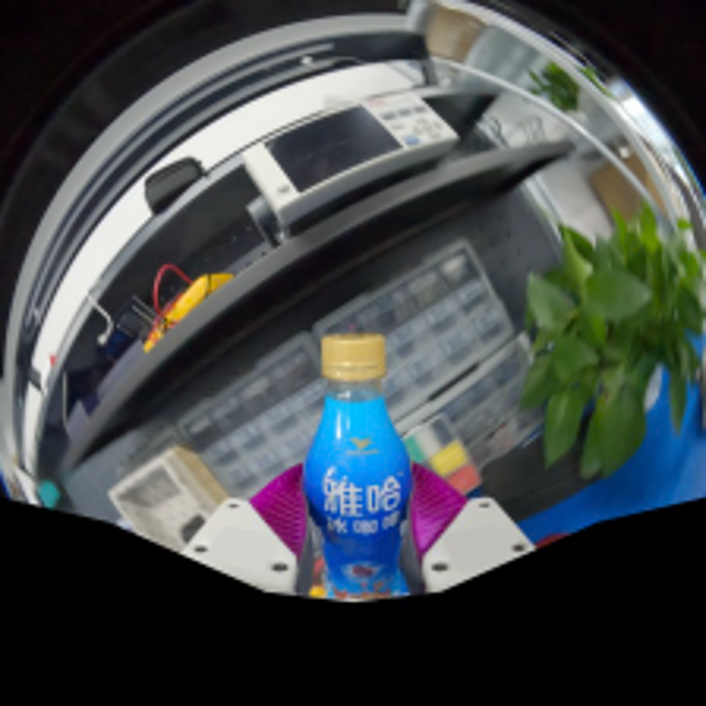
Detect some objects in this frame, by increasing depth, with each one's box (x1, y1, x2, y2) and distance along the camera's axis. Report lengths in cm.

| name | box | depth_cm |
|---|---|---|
| yellow multimeter | [145, 274, 233, 353] | 28.8 |
| colored sticky note | [448, 463, 482, 495] | 34.9 |
| colored sticky note | [429, 441, 470, 476] | 35.7 |
| colored sticky note | [403, 438, 425, 463] | 36.5 |
| beige box | [107, 448, 230, 552] | 37.8 |
| clear plastic organizer box | [180, 334, 325, 498] | 39.1 |
| clear plastic organizer box | [312, 243, 514, 422] | 39.9 |
| clear plastic organizer box | [400, 334, 542, 470] | 41.6 |

